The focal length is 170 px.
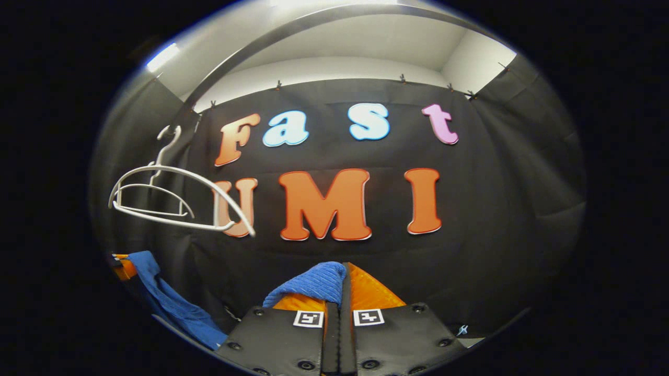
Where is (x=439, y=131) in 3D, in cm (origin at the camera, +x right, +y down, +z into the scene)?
(51.6, -34.2, 67.4)

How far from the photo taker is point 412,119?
0.706 m

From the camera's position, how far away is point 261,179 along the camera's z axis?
73.3cm

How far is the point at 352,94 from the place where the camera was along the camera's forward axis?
781 mm

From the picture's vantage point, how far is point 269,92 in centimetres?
85.9

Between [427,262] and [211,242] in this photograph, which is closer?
[427,262]

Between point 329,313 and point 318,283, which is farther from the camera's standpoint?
point 318,283

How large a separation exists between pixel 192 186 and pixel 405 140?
1.282 meters

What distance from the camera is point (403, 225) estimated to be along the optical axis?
64.0cm

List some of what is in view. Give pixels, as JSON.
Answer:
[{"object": "garment", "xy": [172, 308]}, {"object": "white hangers", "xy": [172, 201]}, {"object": "curved rail", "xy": [293, 31]}]

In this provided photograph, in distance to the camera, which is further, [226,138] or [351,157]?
[226,138]

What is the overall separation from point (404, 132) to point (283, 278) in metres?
0.970

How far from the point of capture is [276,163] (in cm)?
74.0

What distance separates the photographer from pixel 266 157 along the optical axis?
0.753 m

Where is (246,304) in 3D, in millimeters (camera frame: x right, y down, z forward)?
(-543, 778, 683)

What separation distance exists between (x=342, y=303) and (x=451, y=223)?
0.754 meters

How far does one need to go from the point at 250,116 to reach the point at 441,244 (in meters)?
1.293

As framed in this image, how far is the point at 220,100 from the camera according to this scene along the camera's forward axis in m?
0.977
